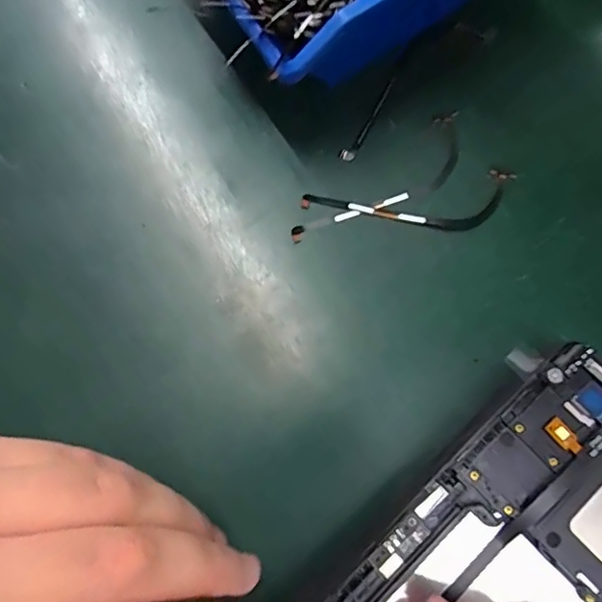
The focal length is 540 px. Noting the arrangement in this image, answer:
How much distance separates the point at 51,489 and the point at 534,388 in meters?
0.149

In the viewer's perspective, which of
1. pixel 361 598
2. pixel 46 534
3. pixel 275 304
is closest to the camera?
pixel 46 534

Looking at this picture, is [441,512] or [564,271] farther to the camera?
[564,271]

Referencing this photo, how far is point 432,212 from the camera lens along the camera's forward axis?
0.220m

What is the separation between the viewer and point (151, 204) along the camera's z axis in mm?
229

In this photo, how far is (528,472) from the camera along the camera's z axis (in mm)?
176

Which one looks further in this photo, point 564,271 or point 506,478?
point 564,271

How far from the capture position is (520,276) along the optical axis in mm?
220

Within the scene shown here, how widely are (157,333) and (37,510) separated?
4.02 inches

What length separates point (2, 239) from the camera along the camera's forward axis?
0.232 metres

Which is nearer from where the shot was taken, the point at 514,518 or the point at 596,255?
the point at 514,518

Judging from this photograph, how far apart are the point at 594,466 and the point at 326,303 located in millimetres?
107

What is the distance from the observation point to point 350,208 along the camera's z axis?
22.1cm

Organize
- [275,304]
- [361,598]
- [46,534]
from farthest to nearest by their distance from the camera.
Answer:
1. [275,304]
2. [361,598]
3. [46,534]

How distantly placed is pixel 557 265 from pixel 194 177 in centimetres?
15.4

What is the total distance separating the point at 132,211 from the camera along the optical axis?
23.0cm

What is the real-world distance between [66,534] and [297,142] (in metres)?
0.172

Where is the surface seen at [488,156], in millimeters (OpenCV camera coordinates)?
(78, -60, 226)

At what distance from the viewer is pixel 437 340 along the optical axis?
214 mm

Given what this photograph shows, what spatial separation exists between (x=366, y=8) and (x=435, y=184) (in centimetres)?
7.7

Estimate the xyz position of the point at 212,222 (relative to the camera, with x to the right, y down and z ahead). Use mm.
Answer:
(-36, -32, 221)

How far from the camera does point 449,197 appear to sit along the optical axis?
22.2 cm

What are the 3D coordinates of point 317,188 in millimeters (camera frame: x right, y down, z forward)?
(7, -47, 226)
